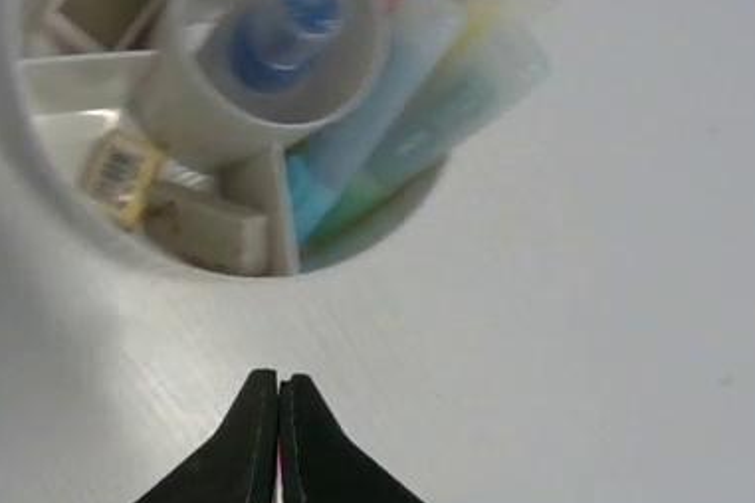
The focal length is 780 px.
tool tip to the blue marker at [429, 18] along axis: 11.9cm
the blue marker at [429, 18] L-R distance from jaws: 4.3cm to the right
